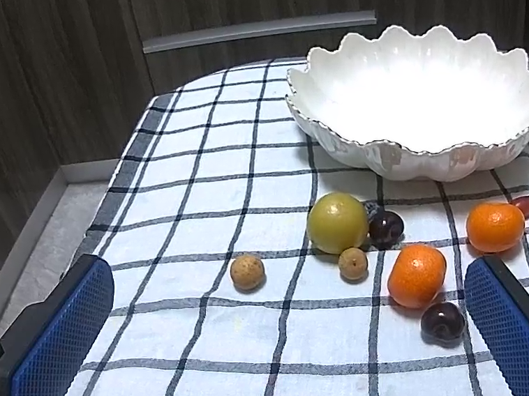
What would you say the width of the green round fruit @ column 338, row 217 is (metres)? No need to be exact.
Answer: 0.04 metres wide.
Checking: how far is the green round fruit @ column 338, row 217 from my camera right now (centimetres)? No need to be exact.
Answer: About 31 centimetres.
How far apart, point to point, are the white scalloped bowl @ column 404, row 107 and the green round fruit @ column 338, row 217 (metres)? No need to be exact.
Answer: Roughly 0.23 metres in a straight line.
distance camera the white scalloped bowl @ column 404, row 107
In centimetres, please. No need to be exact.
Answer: About 49 centimetres.
